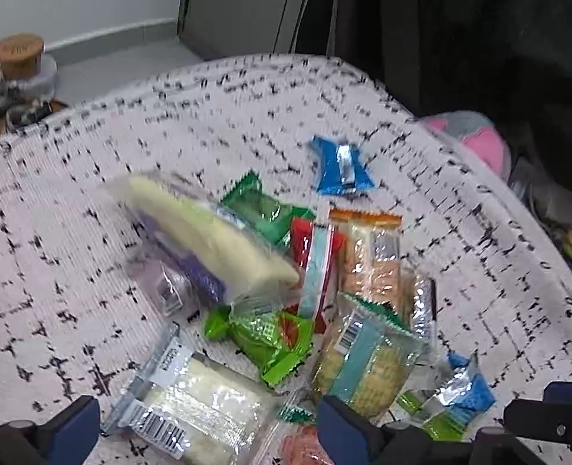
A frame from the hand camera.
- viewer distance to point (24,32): 101.7 centimeters
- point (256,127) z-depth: 36.4 centimeters
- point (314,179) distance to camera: 34.5 centimeters
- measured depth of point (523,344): 29.2 centimeters
